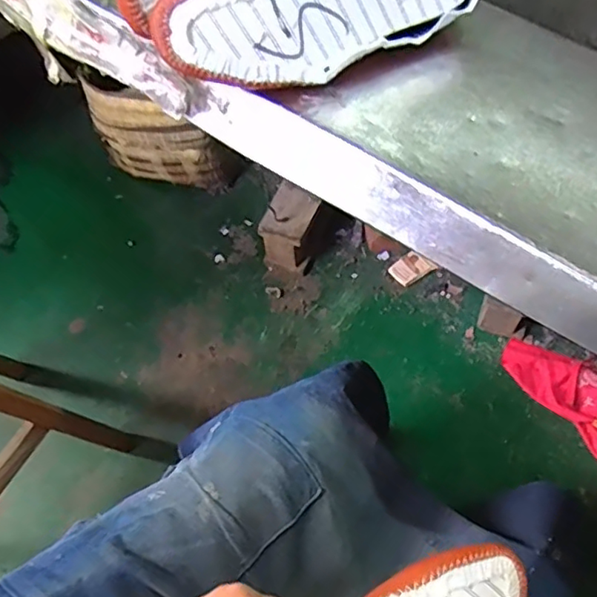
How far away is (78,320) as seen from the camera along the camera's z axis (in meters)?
1.209

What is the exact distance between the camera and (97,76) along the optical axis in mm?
1279

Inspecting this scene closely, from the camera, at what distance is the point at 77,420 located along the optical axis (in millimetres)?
905

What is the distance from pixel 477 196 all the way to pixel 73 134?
1317mm

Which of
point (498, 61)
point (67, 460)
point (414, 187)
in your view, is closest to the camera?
point (414, 187)

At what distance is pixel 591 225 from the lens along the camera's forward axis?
41.1 centimetres

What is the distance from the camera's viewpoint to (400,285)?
3.988 feet

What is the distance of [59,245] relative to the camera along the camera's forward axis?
1307 mm

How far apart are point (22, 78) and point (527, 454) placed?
1488 millimetres

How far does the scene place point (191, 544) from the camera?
0.434m

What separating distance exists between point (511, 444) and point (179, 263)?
78.4 cm

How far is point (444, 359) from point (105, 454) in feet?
2.199

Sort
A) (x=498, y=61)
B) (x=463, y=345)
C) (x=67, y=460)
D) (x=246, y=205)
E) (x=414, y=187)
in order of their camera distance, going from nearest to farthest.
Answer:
(x=414, y=187), (x=498, y=61), (x=67, y=460), (x=463, y=345), (x=246, y=205)

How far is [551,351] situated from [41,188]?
119.0cm

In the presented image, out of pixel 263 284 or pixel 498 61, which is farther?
pixel 263 284

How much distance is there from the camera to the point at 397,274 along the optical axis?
48.34 inches

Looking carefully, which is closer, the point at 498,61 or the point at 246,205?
the point at 498,61

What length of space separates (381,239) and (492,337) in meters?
0.331

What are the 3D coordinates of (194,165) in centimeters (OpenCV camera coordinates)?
(-22.8, -29.1, 134.0)

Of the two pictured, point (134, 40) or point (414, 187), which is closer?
point (414, 187)

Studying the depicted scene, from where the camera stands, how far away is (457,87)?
49.0 cm

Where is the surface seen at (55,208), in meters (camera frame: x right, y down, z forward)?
(-0.548, -0.196, 1.374)

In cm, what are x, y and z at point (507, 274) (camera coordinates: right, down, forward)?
(15.5, -1.7, 41.4)
